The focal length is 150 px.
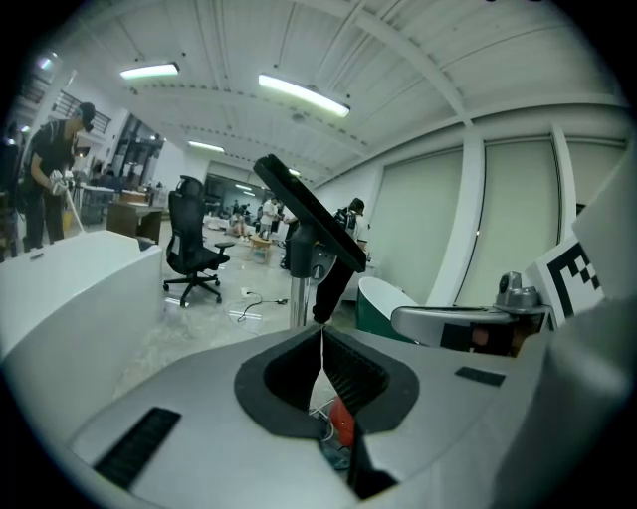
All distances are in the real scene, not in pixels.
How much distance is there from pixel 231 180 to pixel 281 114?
133.17 inches

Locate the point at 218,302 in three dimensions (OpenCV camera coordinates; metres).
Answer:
(-1.064, 0.530, 1.341)

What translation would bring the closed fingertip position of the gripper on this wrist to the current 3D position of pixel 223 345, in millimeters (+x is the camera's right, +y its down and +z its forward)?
(-732, 644, 784)

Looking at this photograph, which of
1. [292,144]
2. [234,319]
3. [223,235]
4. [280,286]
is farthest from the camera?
[223,235]

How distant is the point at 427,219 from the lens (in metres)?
1.673

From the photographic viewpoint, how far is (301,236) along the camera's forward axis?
0.741 ft

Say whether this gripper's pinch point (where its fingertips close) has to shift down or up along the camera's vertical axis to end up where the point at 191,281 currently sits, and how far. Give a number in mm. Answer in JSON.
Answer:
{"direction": "down", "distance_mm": 255}

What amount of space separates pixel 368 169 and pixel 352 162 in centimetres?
64.2

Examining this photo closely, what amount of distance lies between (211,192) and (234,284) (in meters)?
4.326

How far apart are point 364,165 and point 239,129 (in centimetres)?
321.1

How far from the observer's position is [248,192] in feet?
15.117

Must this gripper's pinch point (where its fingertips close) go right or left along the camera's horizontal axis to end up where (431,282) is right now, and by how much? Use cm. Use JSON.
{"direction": "right", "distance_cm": 124.6}

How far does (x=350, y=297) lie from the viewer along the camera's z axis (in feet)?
6.739

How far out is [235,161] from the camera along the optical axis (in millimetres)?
4203

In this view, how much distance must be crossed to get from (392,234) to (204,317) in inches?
99.93

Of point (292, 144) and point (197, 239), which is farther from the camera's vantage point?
point (292, 144)

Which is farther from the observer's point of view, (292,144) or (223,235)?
(223,235)

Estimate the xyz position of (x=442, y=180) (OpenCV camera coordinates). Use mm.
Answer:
(1561, -922, 1519)

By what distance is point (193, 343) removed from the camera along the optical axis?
784 millimetres

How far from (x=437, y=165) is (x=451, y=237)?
116.0 cm

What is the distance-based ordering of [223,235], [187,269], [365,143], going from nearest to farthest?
[187,269] → [365,143] → [223,235]

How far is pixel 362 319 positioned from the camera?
1144 millimetres

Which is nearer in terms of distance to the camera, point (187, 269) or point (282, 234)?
point (187, 269)

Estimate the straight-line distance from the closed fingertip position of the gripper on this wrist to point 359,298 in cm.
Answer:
119.6

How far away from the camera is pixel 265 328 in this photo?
4.096ft

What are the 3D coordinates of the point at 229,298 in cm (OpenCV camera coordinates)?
(-101.3, 52.1, 147.4)

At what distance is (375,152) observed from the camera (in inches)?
95.70
